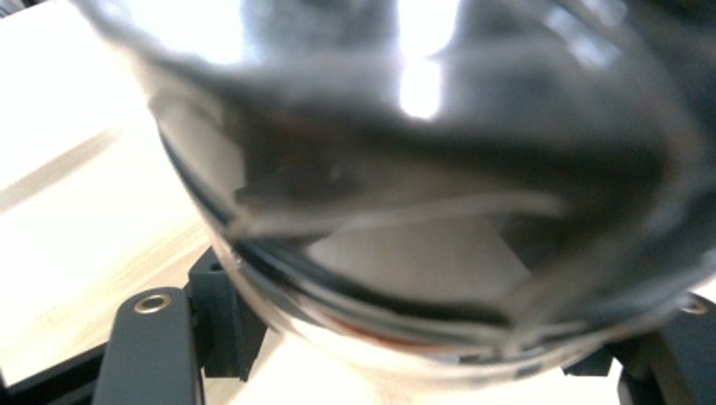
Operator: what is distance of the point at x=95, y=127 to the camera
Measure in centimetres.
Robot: 29.0
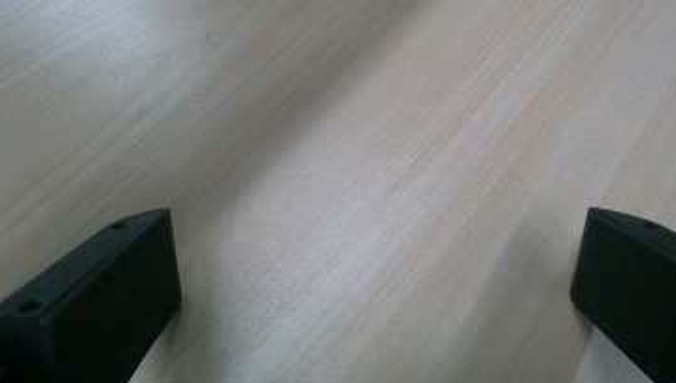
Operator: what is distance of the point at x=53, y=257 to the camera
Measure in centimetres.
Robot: 11.5
